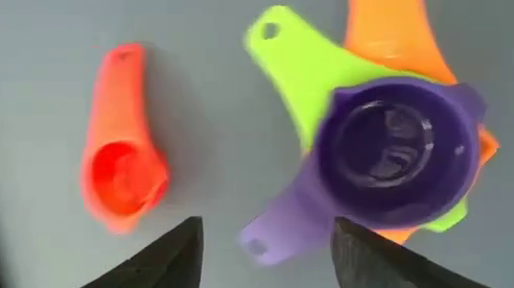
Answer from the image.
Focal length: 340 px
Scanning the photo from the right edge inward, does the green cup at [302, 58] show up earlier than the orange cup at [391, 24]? No.
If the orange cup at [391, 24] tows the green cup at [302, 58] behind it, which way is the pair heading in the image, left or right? Right.
